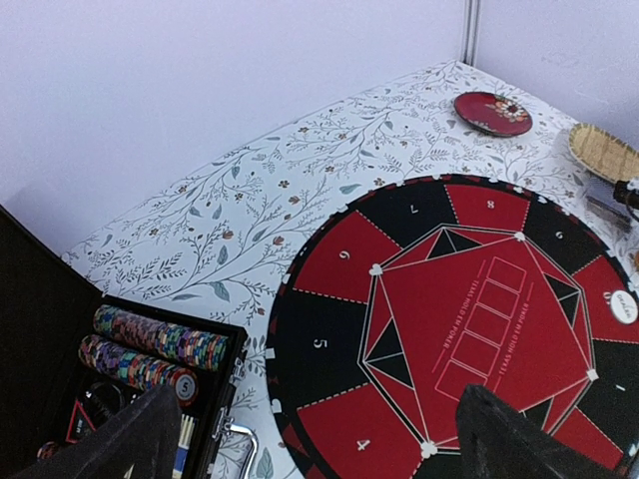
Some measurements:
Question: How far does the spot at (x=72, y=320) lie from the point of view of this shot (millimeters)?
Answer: Roughly 334mm from the viewpoint.

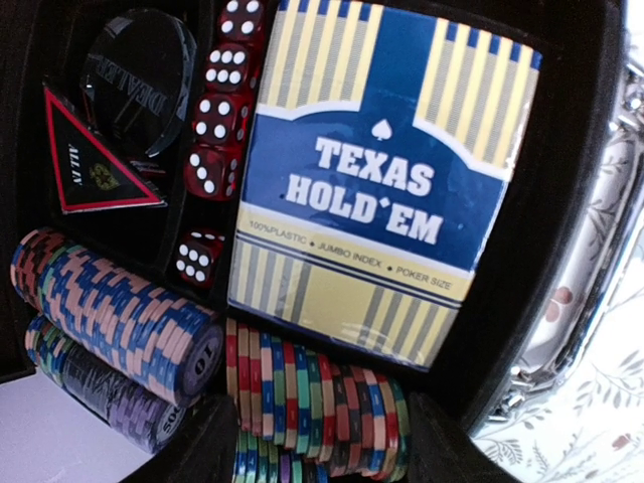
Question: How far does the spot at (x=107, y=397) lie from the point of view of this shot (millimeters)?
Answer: Roughly 114mm from the viewpoint.

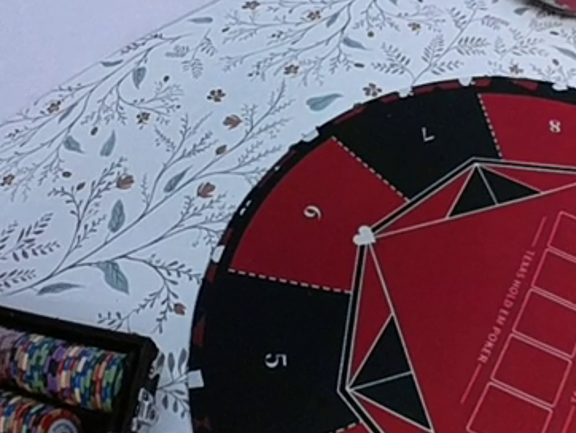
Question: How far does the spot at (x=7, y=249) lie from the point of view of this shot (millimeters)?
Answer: Roughly 420mm from the viewpoint.

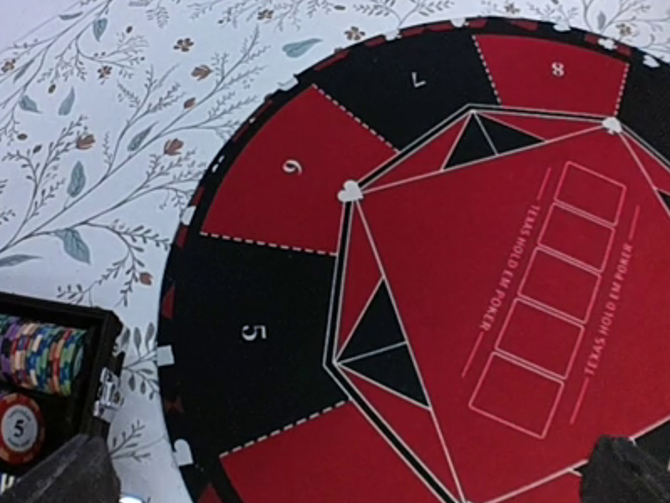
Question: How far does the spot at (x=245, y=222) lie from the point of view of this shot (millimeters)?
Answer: Roughly 358mm from the viewpoint.

